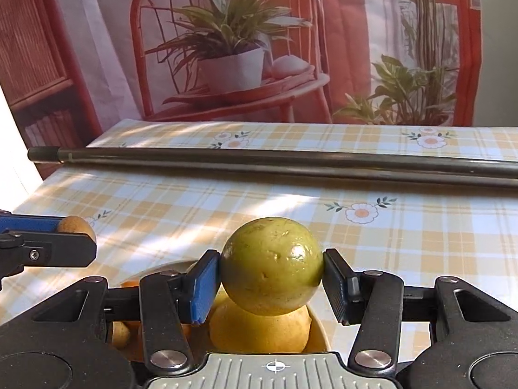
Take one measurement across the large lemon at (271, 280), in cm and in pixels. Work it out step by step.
Physical size ≈ 4.0 cm
Endpoints: (271, 217), (271, 315)
Size in pixels = 315 − 217 = 98 px
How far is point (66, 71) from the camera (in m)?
0.61
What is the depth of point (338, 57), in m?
0.77
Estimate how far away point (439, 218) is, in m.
0.29
